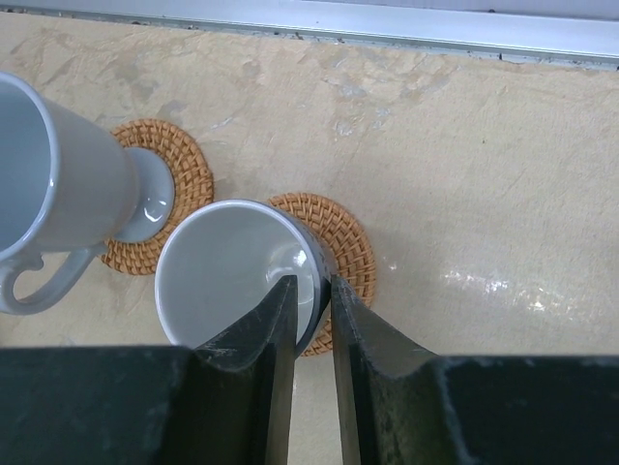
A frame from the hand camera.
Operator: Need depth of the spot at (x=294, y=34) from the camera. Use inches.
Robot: 9.9 inches
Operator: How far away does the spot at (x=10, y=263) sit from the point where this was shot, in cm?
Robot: 17.1 centimetres
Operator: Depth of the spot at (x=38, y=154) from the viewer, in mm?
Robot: 213 millimetres
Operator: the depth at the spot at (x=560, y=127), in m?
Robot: 0.207 metres
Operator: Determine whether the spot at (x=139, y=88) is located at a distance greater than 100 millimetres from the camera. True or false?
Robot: true
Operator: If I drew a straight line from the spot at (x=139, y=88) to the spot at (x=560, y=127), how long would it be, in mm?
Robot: 273 millimetres
